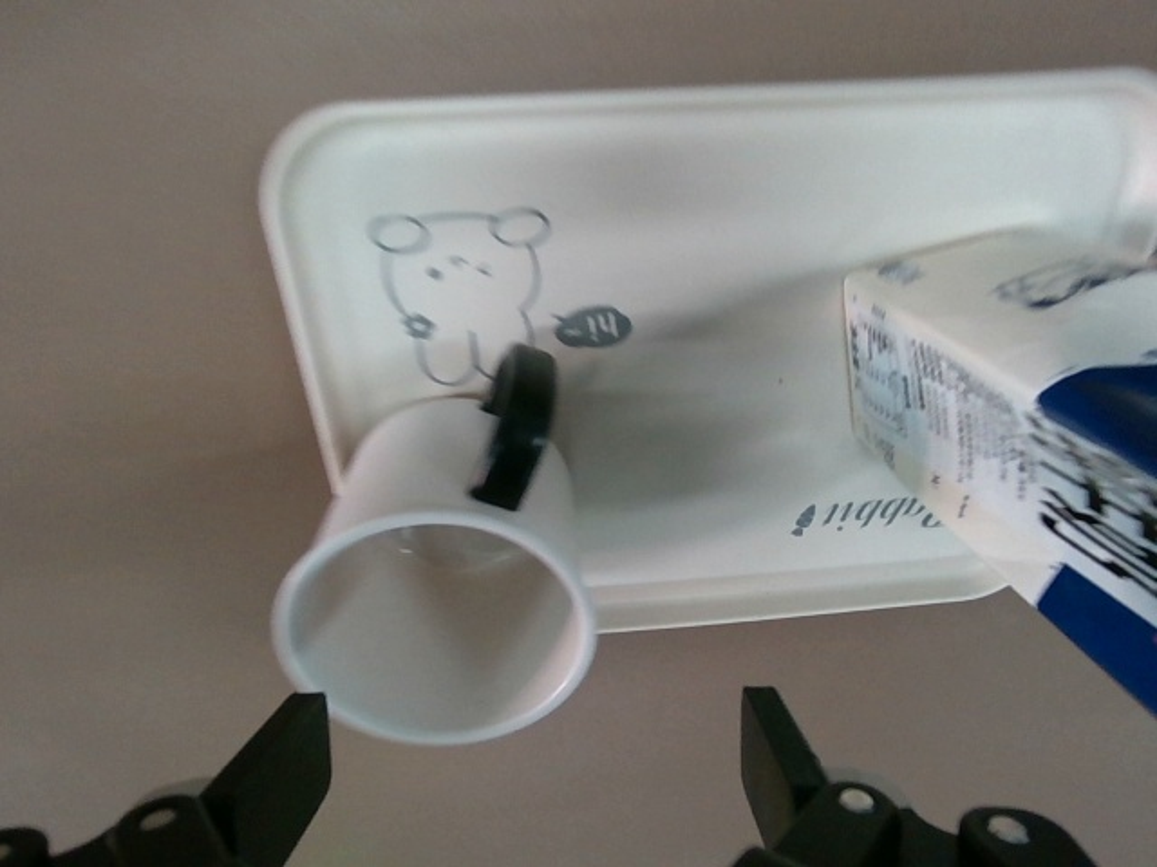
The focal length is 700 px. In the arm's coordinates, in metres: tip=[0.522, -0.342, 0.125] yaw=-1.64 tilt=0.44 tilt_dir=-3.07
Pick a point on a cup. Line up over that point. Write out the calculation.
Cup: at (443, 605)
Spot straight below the gripper: (534, 472)
Offset right in the picture ≈ -0.039 m
Offset up in the picture ≈ -0.060 m
Picture right, in the arm's axes = (cos(yaw), sin(yaw)) = (cos(-1.64), sin(-1.64)) = (-0.069, -0.998)
Picture up, in the arm's axes = (-sin(yaw), cos(yaw)) = (0.998, -0.069)
Move = offset right × picture right + offset up × picture up = -0.039 × (-0.069, -0.998) + (-0.060) × (0.998, -0.069) = (-0.057, 0.043) m
Target = tip + move = (0.522, -0.342) + (-0.057, 0.043) = (0.465, -0.299) m
Distance to move = √((-0.057)² + 0.043²) = 0.071 m
Lined up before the move (within 0.02 m)? 0.071 ≥ 0.02, so no
